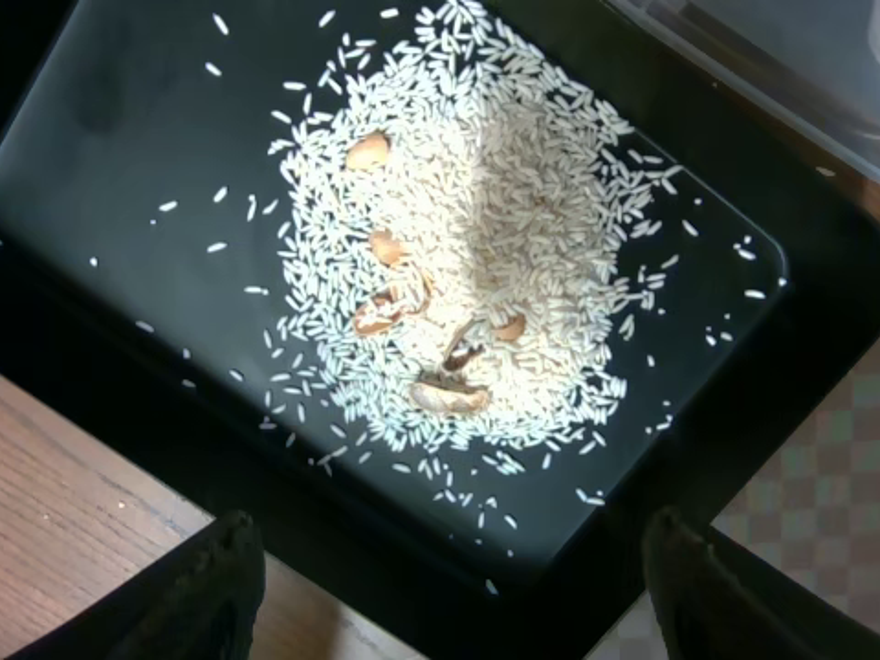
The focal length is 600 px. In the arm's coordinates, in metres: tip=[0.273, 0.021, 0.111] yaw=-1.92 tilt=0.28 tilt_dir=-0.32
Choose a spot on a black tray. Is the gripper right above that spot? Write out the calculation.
Black tray: pixel (6, 299)
Spot straight below the gripper: (448, 369)
Error right in the picture ≈ -0.150 m
Error up in the picture ≈ 0.024 m
Picture right, in the arm's axes = (cos(yaw), sin(yaw)) = (cos(-1.92), sin(-1.92)) = (-0.342, -0.940)
Picture up, in the arm's axes = (-sin(yaw), cos(yaw)) = (0.940, -0.342)
Move = error right × picture right + error up × picture up = -0.150 × (-0.342, -0.940) + 0.024 × (0.940, -0.342) = (0.074, 0.133) m
New position = tip + move = (0.273, 0.021) + (0.074, 0.133) = (0.347, 0.154) m
Distance to move = √(0.074² + 0.133²) = 0.152 m
Lined up (within 0.02 m)? 0.152 ≥ 0.02, so no
